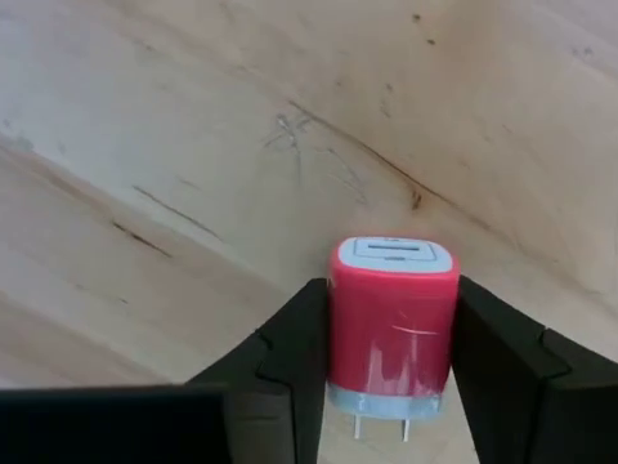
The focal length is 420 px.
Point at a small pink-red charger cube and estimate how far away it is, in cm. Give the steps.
Pixel: (392, 328)
Opposite edges: (381, 417), (397, 237)
Size in the image = √((397 - 381)² + (417 - 237)²) = 181 px
Actual size ≈ 4.2 cm
Depth = focal length × actual size / size in the image = 420 × 4.2 / 181 = 9.7 cm
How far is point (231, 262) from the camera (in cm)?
12.2
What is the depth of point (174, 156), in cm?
11.5
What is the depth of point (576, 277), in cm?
11.9
